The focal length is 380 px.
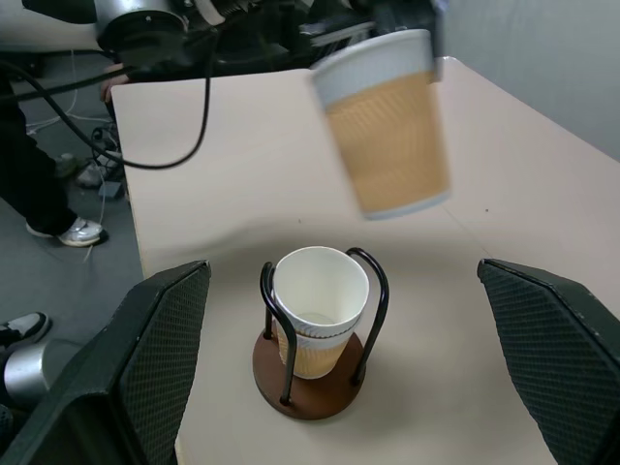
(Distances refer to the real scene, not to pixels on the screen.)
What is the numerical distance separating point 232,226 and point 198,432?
23.4 cm

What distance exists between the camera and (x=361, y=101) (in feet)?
0.72

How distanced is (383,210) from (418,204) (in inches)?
0.86

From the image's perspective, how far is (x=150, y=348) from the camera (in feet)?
0.22

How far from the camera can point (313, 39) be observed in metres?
0.24

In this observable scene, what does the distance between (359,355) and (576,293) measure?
0.980 ft

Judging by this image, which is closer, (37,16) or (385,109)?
(385,109)

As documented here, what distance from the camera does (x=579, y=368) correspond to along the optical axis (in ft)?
0.22

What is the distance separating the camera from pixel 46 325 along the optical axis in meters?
1.19

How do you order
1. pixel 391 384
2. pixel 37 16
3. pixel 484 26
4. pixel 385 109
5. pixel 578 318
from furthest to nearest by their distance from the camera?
pixel 484 26 → pixel 391 384 → pixel 37 16 → pixel 385 109 → pixel 578 318

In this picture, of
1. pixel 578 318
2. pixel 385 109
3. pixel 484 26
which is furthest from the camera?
pixel 484 26

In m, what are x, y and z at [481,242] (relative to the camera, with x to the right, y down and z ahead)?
(0.227, 0.013, 0.486)

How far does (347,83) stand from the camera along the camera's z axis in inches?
8.58

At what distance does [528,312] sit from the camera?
0.08 m

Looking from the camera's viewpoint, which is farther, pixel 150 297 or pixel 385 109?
pixel 385 109

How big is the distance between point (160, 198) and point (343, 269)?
30.2cm

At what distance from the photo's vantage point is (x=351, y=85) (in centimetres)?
21.7

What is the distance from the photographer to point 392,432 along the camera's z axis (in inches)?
12.40

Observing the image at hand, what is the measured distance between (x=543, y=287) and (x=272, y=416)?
287 millimetres

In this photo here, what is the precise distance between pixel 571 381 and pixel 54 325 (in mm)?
1453

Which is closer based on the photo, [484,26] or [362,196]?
[362,196]

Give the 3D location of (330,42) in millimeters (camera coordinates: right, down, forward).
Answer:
(16, -119, 236)

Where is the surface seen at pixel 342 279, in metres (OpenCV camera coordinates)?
(0.029, 0.036, 0.297)
